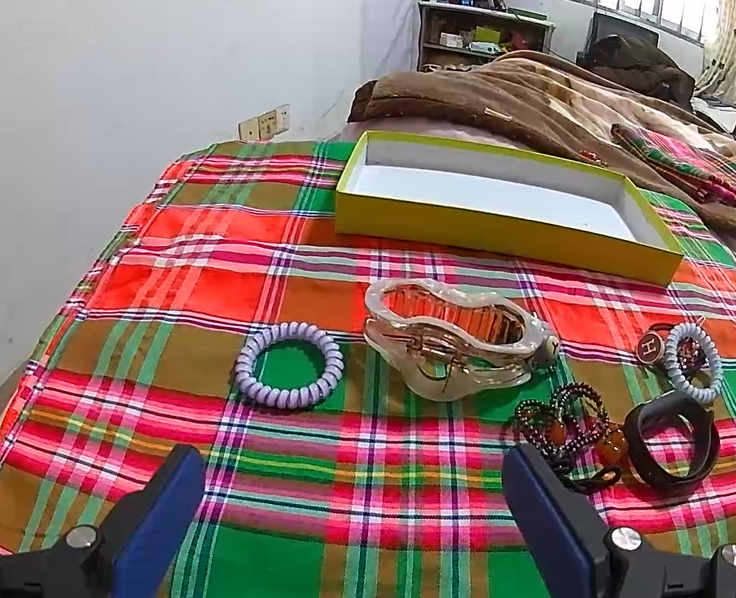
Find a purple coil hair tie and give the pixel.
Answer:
(289, 364)

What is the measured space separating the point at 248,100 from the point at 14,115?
728 millimetres

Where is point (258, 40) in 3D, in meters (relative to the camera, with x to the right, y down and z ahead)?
(-0.317, -0.785, 1.092)

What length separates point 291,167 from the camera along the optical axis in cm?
40.5

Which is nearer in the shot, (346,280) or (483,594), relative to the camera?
(483,594)

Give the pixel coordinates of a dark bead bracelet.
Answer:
[565, 430]

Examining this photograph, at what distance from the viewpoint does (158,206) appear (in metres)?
0.341

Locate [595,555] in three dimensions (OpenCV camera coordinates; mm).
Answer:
(44, 47, 62)

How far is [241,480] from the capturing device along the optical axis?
0.165 metres

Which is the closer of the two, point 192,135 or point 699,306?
point 699,306

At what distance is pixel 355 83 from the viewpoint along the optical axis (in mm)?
1693

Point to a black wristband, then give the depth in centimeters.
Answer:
[671,449], 18.0 centimeters

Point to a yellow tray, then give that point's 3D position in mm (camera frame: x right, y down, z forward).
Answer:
(503, 233), at (95, -47, 290)

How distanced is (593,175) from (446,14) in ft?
7.538

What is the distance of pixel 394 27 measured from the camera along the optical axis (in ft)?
5.998

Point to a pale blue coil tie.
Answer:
(694, 360)

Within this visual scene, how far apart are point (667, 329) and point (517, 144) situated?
1.258ft

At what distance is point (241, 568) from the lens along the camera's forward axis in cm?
13.3

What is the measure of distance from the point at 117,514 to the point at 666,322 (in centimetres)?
32.3

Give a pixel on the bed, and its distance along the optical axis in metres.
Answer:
(520, 95), 0.697 metres

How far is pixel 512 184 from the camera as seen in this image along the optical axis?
40.2cm

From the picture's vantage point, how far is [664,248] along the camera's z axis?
297 millimetres

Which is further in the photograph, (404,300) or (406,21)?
(406,21)
